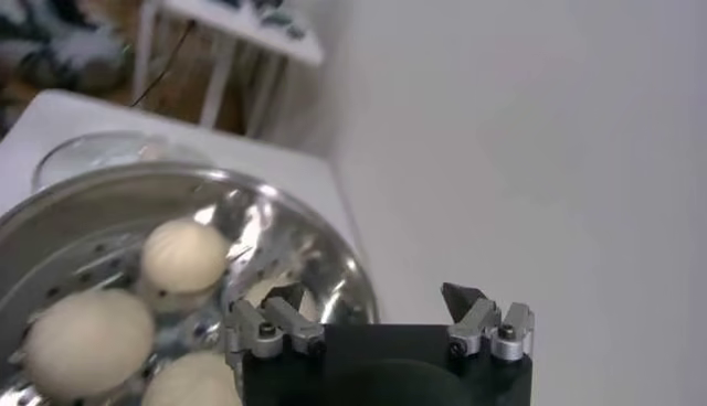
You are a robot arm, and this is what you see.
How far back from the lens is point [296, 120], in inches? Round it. 51
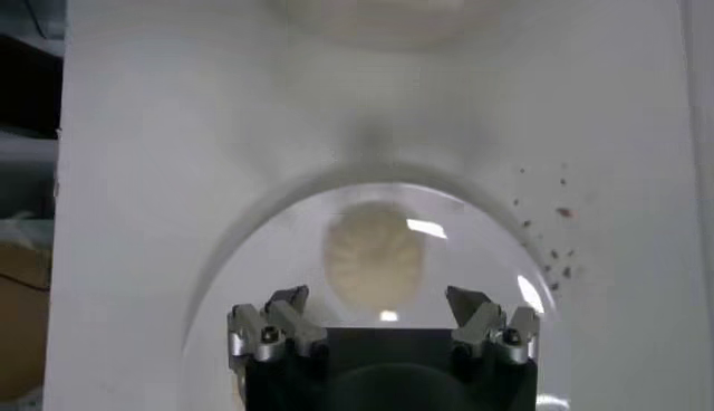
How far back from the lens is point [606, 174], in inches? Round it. 14
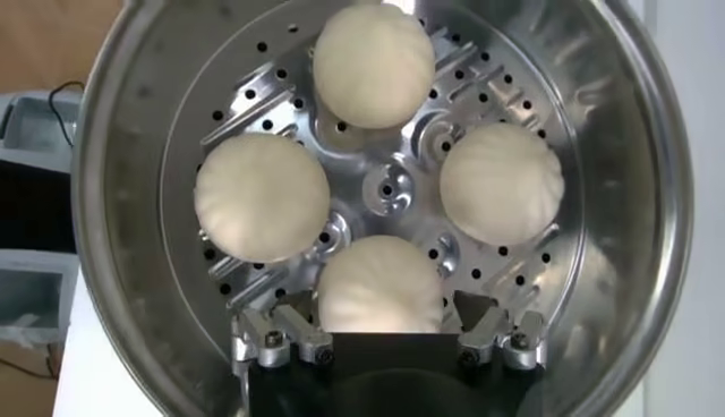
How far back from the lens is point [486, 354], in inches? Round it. 6
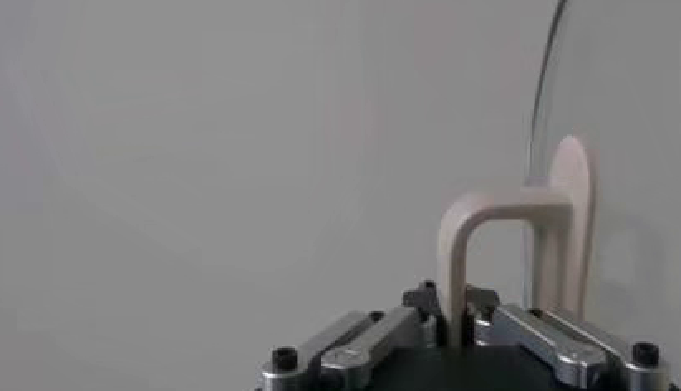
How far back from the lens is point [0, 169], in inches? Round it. 28
